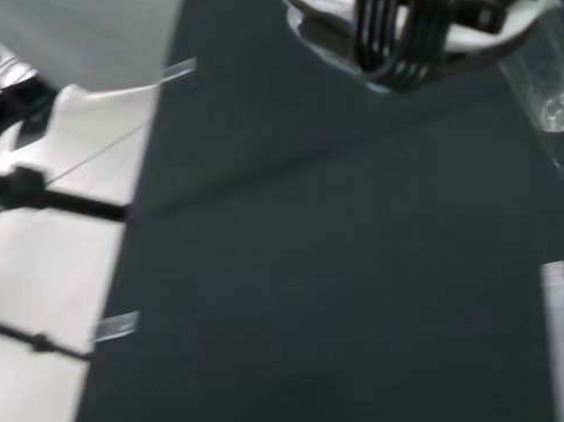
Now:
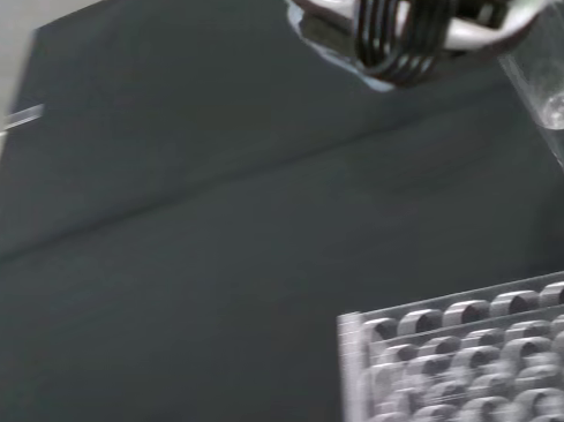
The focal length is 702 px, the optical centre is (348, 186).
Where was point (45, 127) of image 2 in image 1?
[199, 81]
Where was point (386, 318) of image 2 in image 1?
out of view
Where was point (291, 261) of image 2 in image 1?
[461, 212]
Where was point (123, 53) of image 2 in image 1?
[272, 6]
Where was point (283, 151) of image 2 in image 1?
[445, 100]
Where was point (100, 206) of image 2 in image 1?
[259, 157]
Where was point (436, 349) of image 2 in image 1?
out of view
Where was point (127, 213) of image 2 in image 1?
[286, 164]
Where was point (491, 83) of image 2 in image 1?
out of view
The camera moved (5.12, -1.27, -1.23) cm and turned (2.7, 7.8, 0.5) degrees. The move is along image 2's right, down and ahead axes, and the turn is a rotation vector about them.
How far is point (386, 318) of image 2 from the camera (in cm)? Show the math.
In image 1: out of view, so can't triangulate
Depth ≈ 39.5 cm
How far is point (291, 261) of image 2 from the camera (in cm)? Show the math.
In image 1: (461, 212)
Lens distortion: small
Without the rotation = (461, 212) rotated by (-2.7, -7.8, -0.5) degrees = (365, 244)
Parallax in x = 365 - 291 = 74 px
Pixels from centre = 365 - 348 = 17 px
Depth = (focal length * move right - pixels from centre * move ahead) / parallax = (702 * 5.12 - 17 * (-1.23)) / 74 = (3594.24 - (-20.91)) / 74 = 3615.15 / 74 = 48.9 cm
